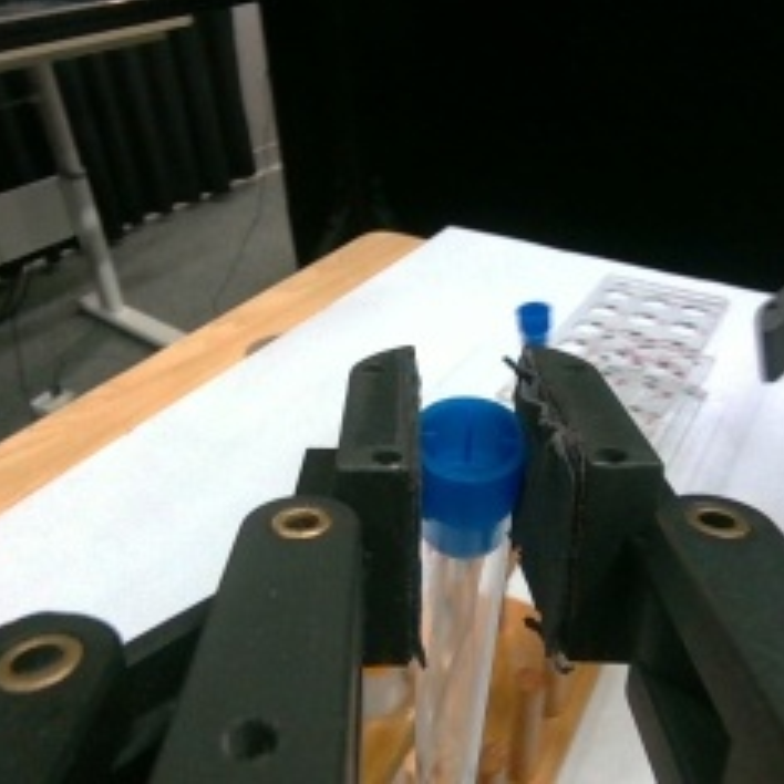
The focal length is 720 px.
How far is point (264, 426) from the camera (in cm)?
48.2
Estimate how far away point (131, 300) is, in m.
2.039
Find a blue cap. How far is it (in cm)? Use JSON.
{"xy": [473, 443], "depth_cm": 9.1}
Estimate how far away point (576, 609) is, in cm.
7.8
